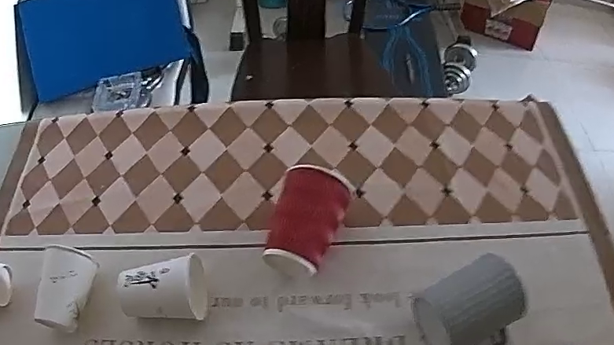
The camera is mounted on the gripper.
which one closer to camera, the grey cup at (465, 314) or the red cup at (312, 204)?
the grey cup
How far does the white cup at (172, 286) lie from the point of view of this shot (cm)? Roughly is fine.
49 centimeters
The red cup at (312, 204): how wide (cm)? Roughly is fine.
7 centimeters
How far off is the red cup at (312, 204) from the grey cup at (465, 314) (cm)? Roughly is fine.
21 centimeters
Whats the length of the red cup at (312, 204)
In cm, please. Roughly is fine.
13 centimeters
